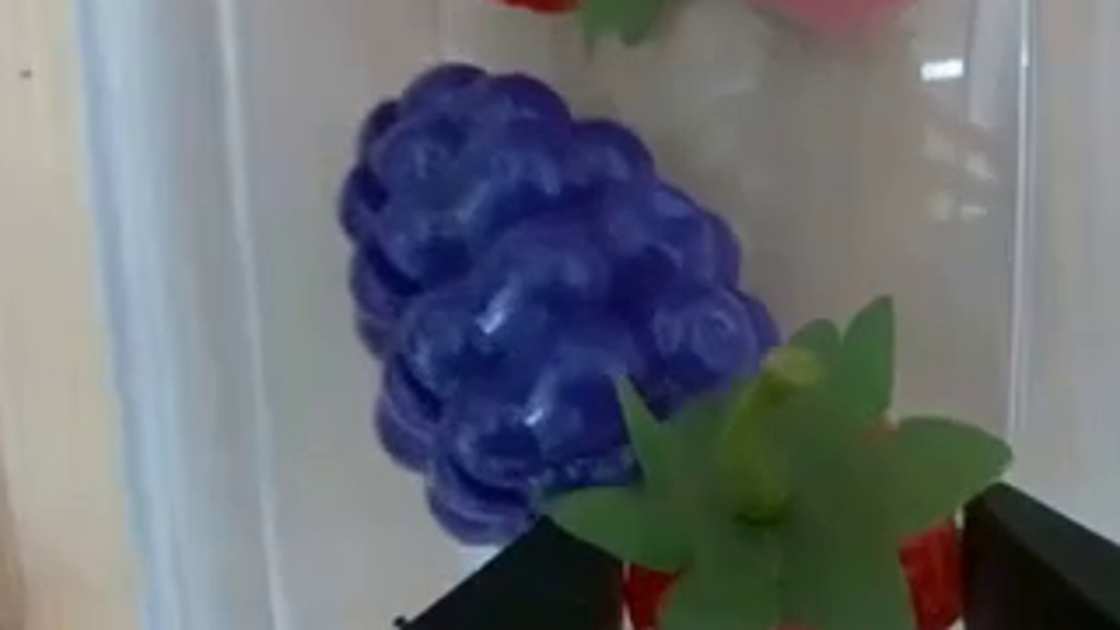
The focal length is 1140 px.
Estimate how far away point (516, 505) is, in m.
0.12
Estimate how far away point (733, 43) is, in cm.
15.8
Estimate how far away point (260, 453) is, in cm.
17.9
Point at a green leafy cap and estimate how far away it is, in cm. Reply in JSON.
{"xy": [771, 509], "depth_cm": 9.7}
